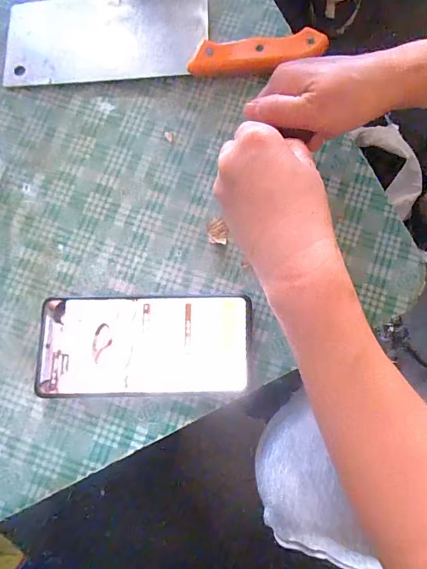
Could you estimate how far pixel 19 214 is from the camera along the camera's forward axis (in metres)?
0.364

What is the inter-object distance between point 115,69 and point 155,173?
0.353 feet

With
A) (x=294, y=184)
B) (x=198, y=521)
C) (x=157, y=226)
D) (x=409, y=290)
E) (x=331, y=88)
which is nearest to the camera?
(x=294, y=184)

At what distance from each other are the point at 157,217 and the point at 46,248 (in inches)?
3.77

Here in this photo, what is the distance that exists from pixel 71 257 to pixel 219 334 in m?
0.142

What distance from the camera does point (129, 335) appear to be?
0.324 meters

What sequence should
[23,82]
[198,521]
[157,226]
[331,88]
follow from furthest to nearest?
1. [198,521]
2. [23,82]
3. [157,226]
4. [331,88]

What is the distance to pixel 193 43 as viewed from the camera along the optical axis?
0.358 metres

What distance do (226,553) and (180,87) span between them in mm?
792

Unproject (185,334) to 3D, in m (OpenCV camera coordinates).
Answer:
(-0.019, 0.039, 0.321)

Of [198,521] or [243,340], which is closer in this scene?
[243,340]

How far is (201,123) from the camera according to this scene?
0.354m

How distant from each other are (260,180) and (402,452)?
0.169 metres

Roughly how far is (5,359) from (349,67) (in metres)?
0.342

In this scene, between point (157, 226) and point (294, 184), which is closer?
point (294, 184)

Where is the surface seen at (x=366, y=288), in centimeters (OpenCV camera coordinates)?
(12.9, 0.3, 30.7)

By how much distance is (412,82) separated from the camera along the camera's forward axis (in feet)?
0.786

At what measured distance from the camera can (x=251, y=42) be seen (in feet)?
1.097

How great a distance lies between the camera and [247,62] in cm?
34.2

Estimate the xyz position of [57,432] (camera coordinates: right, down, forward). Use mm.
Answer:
(-116, 114, 332)

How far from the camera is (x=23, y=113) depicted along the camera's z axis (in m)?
0.376

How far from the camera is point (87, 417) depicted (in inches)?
13.00

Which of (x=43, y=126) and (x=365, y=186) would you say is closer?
(x=365, y=186)
